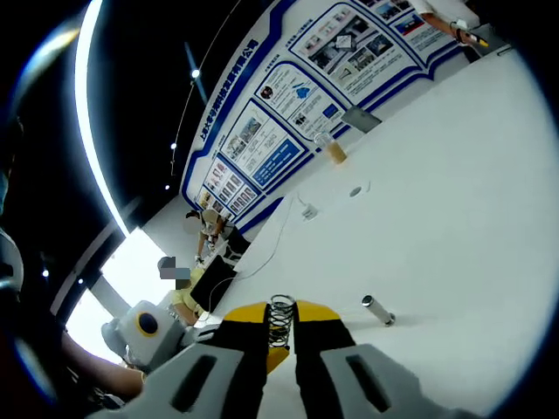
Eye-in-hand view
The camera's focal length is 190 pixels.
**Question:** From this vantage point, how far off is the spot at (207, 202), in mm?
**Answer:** roughly 4254 millimeters

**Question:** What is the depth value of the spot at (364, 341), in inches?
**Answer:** roughly 6.2 inches

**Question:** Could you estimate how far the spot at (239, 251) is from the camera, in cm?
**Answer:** roughly 255.3 centimeters

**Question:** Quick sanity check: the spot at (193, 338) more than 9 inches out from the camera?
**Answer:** no

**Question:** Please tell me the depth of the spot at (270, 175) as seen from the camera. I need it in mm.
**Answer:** roughly 2884 millimeters

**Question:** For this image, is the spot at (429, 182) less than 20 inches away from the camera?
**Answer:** yes

